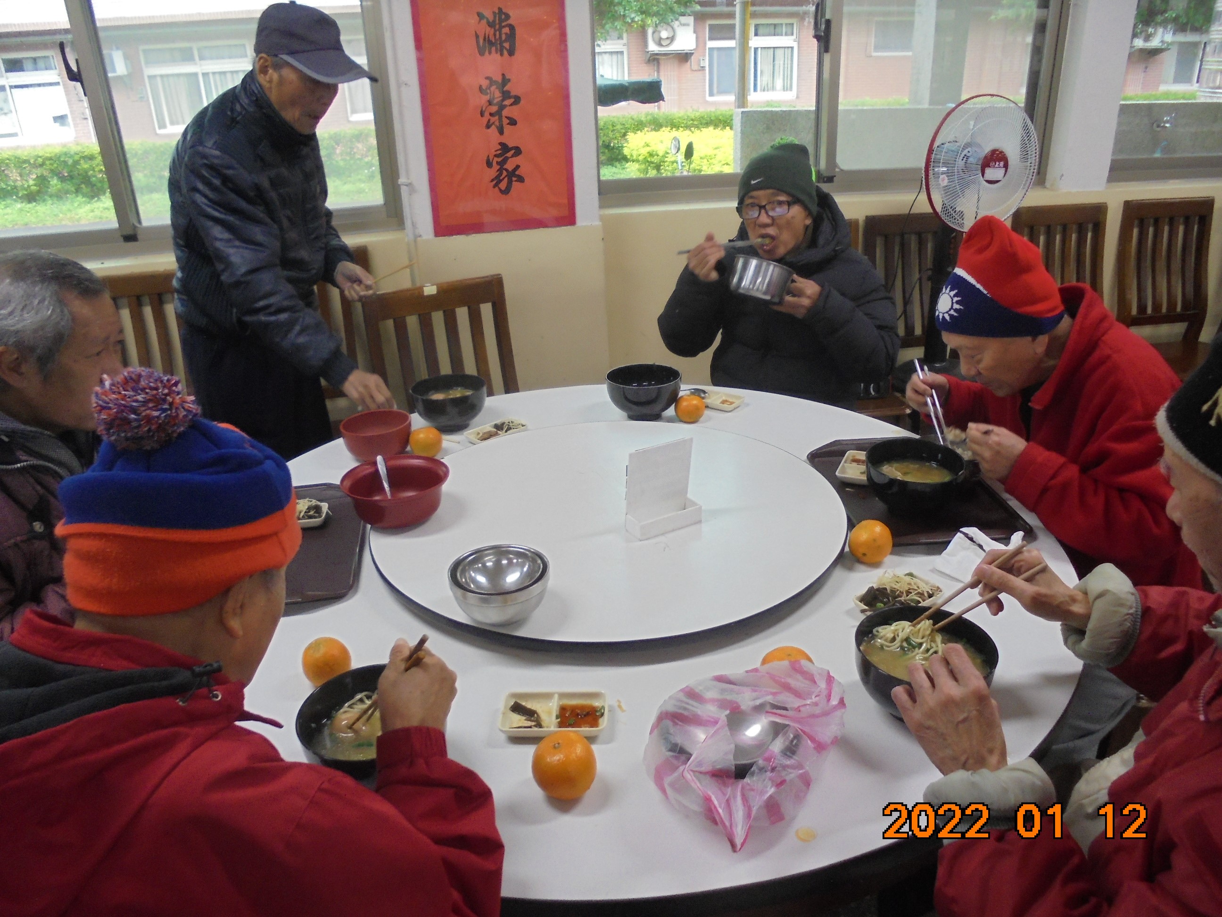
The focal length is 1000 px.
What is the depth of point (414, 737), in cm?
99.6
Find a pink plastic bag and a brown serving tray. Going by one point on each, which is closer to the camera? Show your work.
Pink plastic bag: at (726, 715), depth ~ 105.2 cm
Brown serving tray: at (927, 525), depth ~ 149.6 cm
Compare the depths: 105.2 < 149.6
Closer to the camera: pink plastic bag
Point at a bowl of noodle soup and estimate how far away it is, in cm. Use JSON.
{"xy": [913, 647], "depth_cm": 118.6}
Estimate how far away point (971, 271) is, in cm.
158.5
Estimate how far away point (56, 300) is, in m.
1.364
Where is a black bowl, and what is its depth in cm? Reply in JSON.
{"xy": [911, 614], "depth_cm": 121.9}
